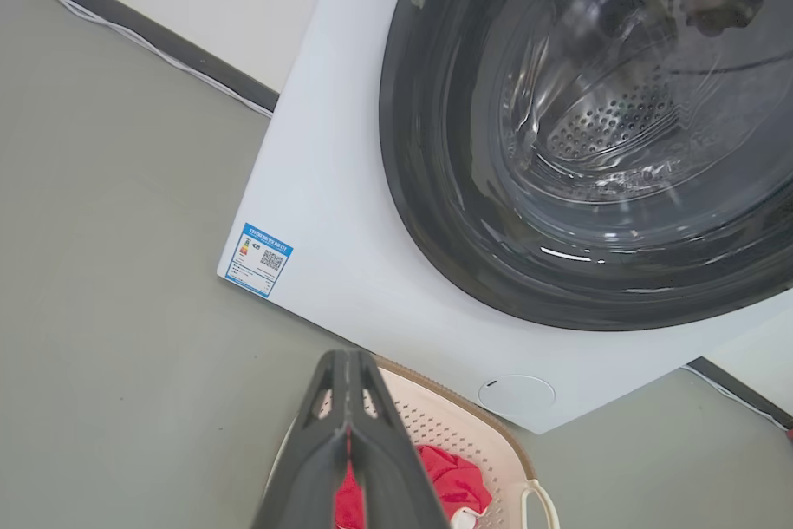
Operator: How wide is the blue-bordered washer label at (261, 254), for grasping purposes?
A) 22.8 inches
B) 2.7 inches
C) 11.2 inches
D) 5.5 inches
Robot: B)
